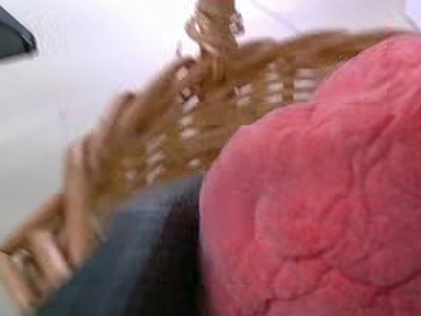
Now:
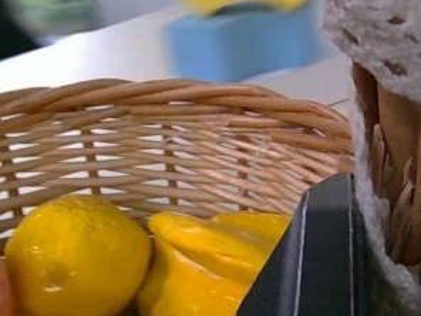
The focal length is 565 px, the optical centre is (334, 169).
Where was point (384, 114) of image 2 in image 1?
moved
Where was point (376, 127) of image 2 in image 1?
moved
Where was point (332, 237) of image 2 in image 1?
on the gripper
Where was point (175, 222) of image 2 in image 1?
out of view
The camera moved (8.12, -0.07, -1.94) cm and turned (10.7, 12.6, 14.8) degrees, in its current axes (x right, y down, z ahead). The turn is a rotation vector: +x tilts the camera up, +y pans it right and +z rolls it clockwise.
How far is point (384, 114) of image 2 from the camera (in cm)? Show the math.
In image 1: it moved, so can't triangulate
Depth by eye ≈ 6.9 cm
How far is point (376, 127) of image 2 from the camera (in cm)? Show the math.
In image 1: it moved, so can't triangulate
Depth by eye ≈ 7.0 cm
